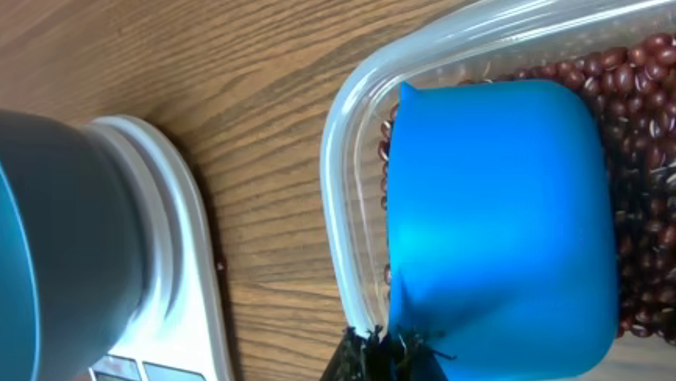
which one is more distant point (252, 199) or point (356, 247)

point (252, 199)

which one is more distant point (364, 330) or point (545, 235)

point (364, 330)

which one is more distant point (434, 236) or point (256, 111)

point (256, 111)

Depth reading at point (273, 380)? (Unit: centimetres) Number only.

30.6

